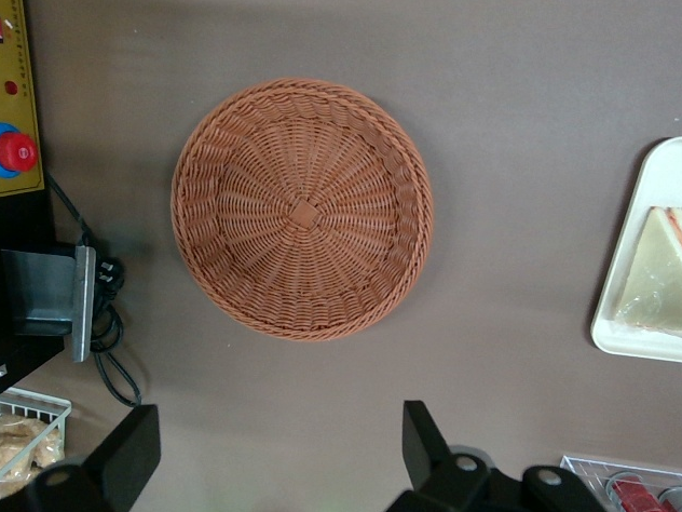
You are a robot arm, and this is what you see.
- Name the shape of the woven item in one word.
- Round
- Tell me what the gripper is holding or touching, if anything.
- The gripper isn't holding or touching anything.
- How long would a straight line from the point at (322,286) to the spot located at (655,281) be?
- Straight line: 0.385 m.
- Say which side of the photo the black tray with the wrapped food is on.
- The tray is white, on the right.
